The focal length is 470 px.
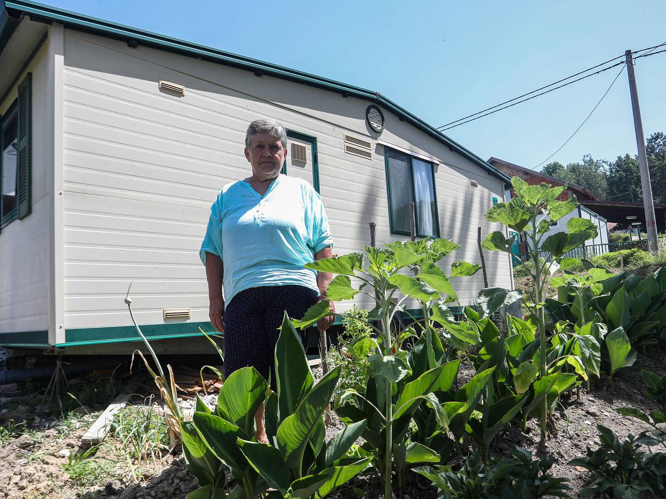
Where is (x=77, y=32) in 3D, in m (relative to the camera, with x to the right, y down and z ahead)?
(-2.04, -1.73, 3.77)

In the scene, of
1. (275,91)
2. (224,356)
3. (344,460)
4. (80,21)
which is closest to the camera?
(344,460)

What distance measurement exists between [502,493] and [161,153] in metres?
3.83

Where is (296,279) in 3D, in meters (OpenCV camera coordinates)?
(-0.16, 0.13, 2.03)

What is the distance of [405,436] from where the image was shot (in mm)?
1597

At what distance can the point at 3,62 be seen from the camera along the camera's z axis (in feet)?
13.9

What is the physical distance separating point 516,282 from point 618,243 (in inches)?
520

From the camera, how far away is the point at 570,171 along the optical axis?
7900cm

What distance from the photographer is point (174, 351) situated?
4.09 meters

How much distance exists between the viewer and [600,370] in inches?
107

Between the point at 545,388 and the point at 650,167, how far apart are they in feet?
229

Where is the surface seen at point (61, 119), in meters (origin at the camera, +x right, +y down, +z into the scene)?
(-2.07, -0.99, 3.57)

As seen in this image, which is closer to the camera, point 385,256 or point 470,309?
point 385,256

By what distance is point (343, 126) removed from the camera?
19.5 feet

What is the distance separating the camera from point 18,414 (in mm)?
3521

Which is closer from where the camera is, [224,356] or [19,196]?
[224,356]

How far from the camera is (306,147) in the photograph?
212 inches

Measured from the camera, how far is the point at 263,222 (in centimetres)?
203

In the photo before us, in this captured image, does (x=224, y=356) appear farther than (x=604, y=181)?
No

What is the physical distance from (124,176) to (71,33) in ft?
3.81

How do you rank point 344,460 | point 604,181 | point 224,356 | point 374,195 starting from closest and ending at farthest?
point 344,460, point 224,356, point 374,195, point 604,181

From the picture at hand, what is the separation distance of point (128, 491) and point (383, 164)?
513cm

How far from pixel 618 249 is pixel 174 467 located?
72.4 ft
